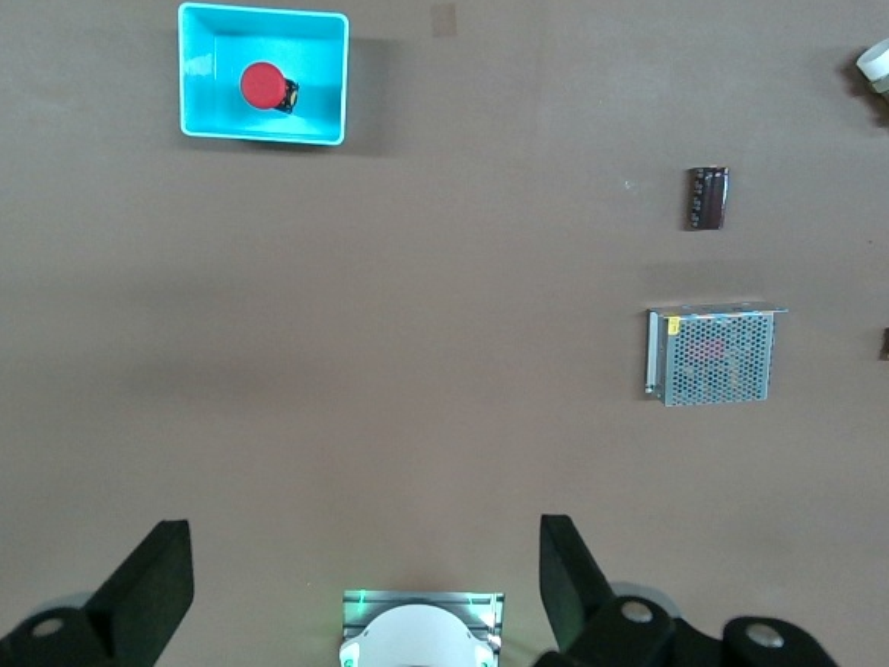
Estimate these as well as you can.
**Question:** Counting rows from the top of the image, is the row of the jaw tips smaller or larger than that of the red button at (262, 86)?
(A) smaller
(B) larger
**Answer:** (B) larger

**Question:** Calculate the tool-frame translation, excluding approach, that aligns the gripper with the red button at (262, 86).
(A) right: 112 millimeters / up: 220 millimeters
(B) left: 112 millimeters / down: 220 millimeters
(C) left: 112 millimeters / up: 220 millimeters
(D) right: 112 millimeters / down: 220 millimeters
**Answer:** (C) left: 112 millimeters / up: 220 millimeters

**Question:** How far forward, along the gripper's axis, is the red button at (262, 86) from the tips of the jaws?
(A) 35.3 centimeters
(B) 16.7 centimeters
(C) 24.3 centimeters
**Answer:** (A) 35.3 centimeters

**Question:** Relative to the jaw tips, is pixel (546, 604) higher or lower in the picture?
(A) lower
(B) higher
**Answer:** (A) lower

